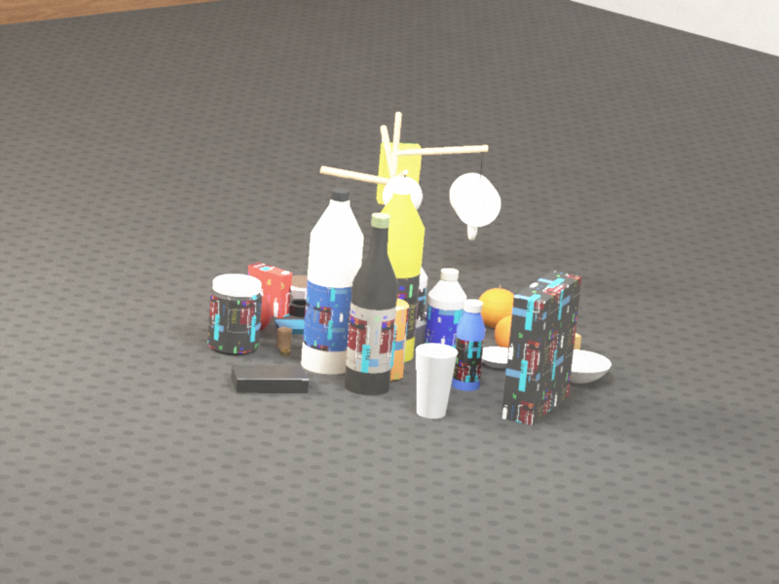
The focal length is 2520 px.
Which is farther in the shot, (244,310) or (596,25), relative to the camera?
(596,25)

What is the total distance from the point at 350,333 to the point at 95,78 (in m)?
2.12

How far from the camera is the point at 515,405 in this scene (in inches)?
161.94

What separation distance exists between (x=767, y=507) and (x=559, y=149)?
81.79 inches

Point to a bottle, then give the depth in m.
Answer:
[469, 347], 4.218 m

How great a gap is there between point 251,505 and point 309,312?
617 mm

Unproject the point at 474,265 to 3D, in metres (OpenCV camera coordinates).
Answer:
(0.166, -0.052, 4.917)

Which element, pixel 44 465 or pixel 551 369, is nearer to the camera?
pixel 44 465

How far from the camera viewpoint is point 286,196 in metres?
5.27

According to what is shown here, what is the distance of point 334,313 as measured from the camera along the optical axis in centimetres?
423.1

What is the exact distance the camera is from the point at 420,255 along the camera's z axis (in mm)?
4308

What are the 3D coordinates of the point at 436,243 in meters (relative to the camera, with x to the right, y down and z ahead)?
(0.094, -0.096, 5.033)

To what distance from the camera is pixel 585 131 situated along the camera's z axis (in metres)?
6.00

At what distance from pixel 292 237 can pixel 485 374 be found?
80.0 cm

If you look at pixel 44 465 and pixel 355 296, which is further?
pixel 355 296

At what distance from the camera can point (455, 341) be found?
14.385 feet

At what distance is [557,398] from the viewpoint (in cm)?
420.6

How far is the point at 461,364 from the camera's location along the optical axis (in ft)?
13.88
